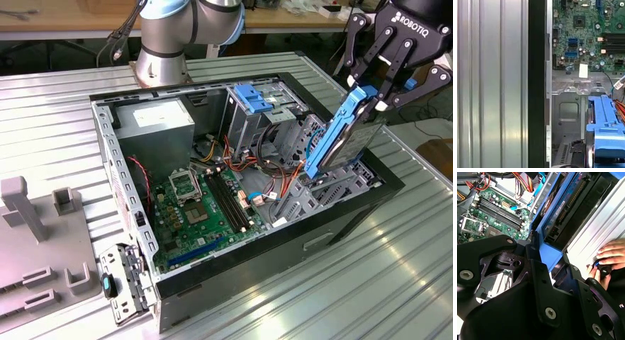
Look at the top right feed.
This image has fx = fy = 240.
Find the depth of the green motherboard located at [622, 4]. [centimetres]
Its depth is about 40.0 cm.
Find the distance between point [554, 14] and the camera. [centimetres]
Around 42.5 cm.
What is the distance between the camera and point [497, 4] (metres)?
The camera is 0.464 m from point [497, 4].
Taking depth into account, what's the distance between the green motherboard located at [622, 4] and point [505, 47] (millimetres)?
Best guess: 228 mm.
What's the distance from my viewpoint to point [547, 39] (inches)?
11.2 in.
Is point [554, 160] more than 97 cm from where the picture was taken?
no
